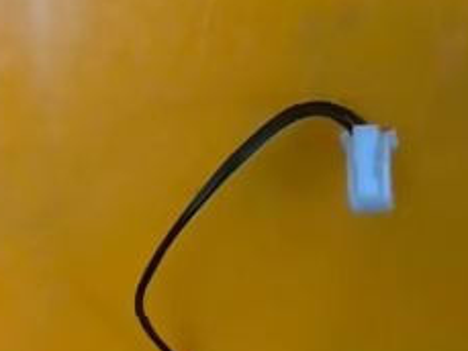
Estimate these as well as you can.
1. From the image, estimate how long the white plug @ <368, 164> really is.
1.0 cm.
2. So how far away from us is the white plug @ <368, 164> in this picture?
8.9 cm.
